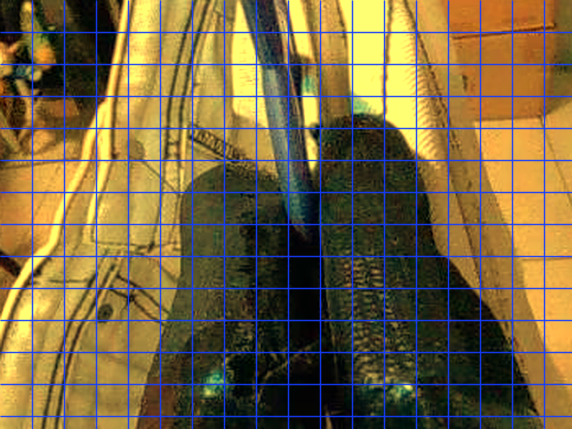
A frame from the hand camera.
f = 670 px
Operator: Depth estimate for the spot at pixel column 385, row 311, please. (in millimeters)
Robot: 64
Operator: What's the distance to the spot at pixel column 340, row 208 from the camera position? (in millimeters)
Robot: 76
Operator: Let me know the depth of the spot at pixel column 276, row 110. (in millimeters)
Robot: 81
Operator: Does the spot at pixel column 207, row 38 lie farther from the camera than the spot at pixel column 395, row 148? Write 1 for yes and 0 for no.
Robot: 1
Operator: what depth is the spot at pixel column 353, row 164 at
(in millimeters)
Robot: 84
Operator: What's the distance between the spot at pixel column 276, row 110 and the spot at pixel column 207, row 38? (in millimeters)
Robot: 65
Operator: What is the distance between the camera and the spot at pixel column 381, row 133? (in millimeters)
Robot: 93
